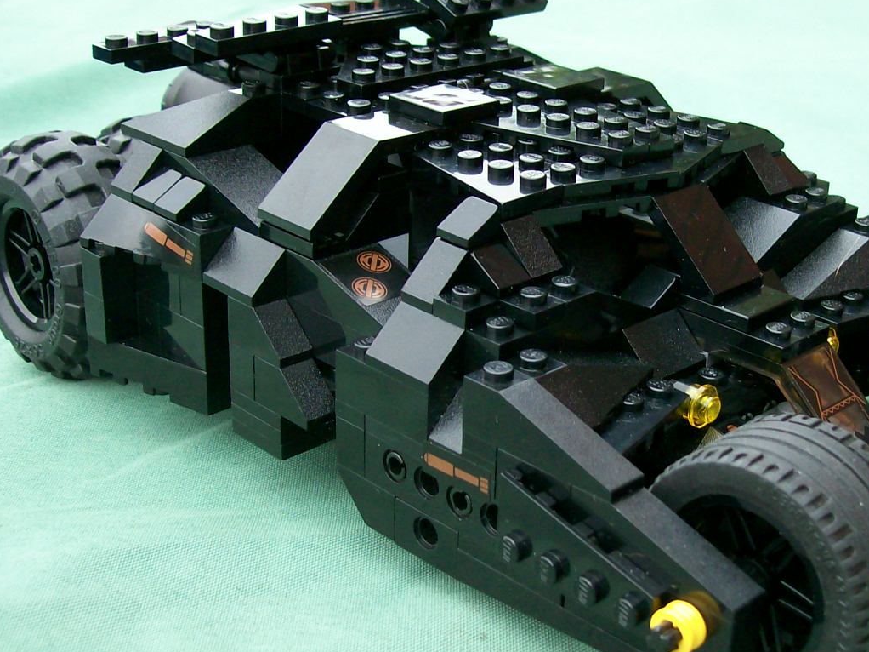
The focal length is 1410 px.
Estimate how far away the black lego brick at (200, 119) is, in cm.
30.3
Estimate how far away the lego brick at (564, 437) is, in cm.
22.4
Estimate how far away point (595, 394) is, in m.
0.234
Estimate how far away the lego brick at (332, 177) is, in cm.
27.8
